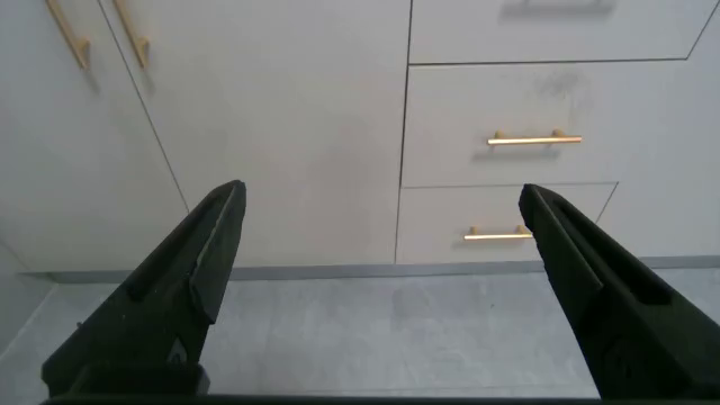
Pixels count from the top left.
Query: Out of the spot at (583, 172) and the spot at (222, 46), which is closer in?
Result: The spot at (222, 46).
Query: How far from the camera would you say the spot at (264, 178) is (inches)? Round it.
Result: Approximately 27 inches.
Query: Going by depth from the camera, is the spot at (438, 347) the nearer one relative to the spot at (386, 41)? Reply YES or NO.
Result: NO.
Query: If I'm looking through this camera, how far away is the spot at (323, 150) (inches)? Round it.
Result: Approximately 26 inches.
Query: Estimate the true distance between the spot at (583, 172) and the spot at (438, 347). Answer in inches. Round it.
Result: Approximately 18 inches.
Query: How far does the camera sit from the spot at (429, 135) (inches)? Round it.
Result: Approximately 26 inches.
